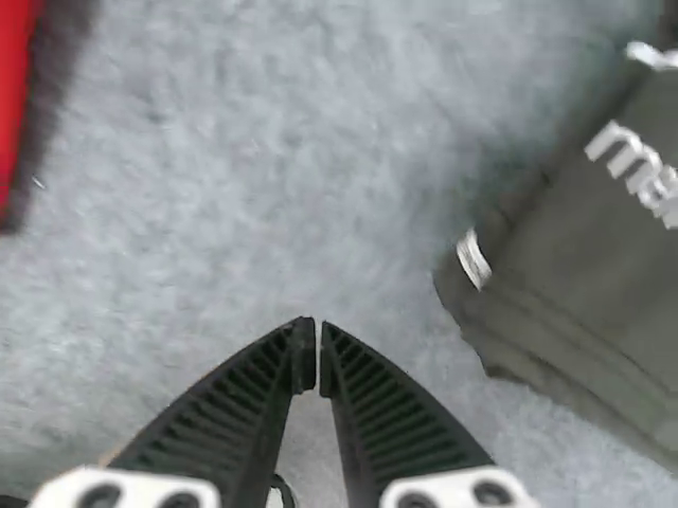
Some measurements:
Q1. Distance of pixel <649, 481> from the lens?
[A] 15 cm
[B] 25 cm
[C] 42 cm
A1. B

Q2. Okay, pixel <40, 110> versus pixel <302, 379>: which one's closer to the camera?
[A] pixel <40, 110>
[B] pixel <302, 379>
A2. B

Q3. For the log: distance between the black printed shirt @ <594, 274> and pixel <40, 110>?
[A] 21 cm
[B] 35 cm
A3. A

